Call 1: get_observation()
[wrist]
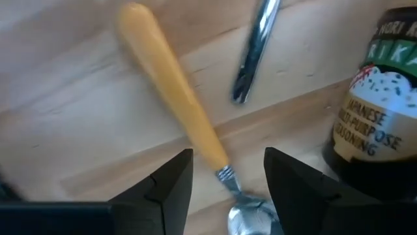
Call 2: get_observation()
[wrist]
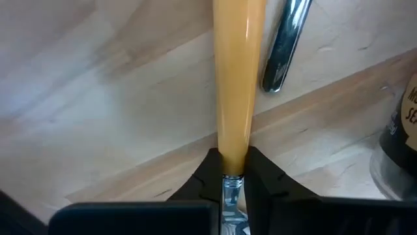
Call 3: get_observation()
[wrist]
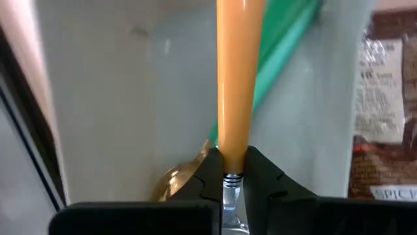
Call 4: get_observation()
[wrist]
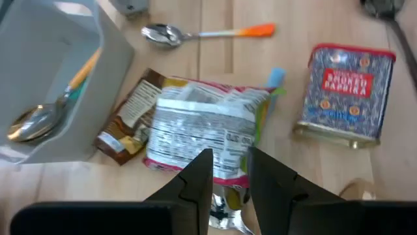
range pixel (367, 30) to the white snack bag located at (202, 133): 215 mm
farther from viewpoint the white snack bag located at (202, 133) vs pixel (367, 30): Pixel (367, 30)
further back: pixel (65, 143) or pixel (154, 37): Pixel (154, 37)
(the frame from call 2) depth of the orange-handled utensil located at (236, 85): 78 mm
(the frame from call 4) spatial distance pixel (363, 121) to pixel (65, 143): 288 mm
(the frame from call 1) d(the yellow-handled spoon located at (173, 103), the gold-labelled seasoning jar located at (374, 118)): 90 mm
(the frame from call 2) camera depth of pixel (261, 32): 72 mm
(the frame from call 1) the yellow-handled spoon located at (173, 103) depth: 113 mm
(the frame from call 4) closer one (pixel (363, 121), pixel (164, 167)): Pixel (363, 121)
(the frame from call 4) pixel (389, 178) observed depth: 191 mm
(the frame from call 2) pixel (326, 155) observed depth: 113 mm
